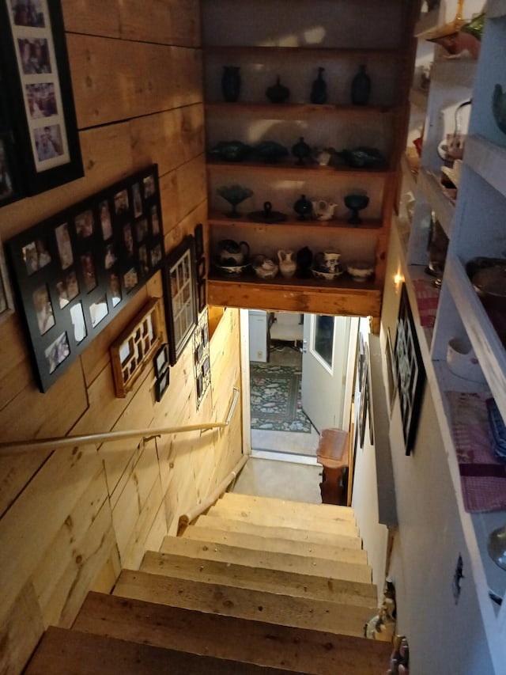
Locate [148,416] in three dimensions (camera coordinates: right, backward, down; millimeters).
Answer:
(-517, -2531, 391)

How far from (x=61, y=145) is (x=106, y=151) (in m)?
0.35

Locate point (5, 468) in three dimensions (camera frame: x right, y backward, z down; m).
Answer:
(-0.68, -1.41, 0.36)

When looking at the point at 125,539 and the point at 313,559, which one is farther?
the point at 313,559

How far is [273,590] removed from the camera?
2.43m

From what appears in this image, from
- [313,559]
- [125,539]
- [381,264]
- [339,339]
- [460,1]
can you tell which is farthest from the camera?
[339,339]

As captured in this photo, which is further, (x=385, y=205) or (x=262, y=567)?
(x=385, y=205)

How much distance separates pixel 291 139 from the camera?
3.30 meters

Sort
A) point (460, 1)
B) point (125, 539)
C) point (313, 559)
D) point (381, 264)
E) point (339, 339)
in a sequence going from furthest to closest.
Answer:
point (339, 339) → point (381, 264) → point (313, 559) → point (125, 539) → point (460, 1)

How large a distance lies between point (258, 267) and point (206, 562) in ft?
6.26

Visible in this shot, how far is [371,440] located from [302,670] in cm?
142

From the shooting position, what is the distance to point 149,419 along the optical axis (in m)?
2.54

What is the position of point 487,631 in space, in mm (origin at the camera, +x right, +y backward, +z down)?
(409, -894, 511)

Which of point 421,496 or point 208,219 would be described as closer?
point 421,496

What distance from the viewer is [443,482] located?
139cm

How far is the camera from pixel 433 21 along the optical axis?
6.29ft

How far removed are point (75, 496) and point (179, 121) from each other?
1938 millimetres

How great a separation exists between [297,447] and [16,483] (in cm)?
443

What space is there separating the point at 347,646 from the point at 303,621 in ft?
1.21

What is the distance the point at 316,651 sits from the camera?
5.76ft

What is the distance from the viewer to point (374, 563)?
270 centimetres

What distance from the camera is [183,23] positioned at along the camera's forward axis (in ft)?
8.81

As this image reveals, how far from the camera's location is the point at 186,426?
3070mm
